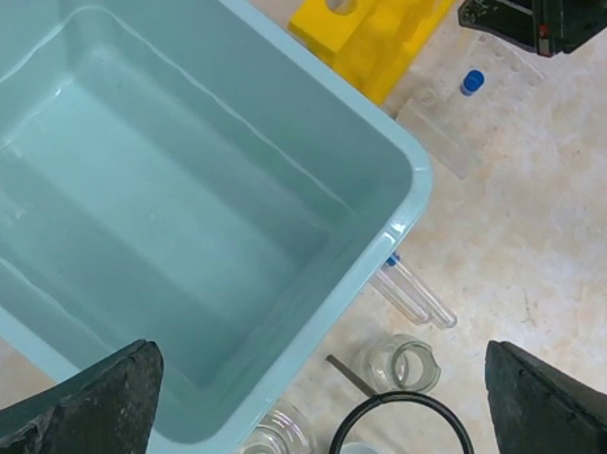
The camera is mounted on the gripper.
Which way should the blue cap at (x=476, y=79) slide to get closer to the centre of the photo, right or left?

left

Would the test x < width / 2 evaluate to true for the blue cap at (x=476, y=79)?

no

